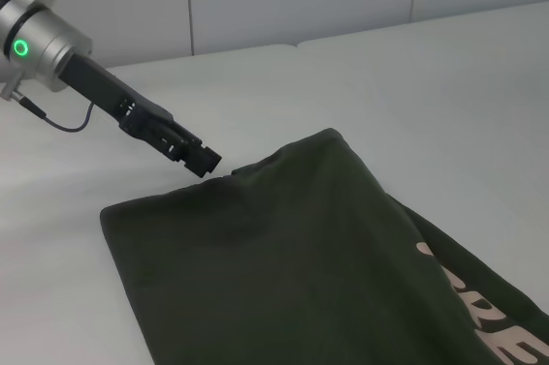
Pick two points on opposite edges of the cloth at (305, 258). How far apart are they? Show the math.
Real size ≈ 29.3 cm
Edge pixels: (113, 258), (474, 258)
Size in pixels = 474 − 113 = 361 px
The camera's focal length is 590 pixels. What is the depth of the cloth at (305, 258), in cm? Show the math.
Distance from the camera = focal length × real size ÷ size in pixels = 590 × 29.3 ÷ 361 = 47.9 cm
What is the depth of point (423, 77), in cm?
80.3
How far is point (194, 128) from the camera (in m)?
0.686
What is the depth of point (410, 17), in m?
1.015
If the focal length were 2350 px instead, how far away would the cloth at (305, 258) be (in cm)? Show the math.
Distance from the camera = focal length × real size ÷ size in pixels = 2350 × 29.3 ÷ 361 = 190.7 cm
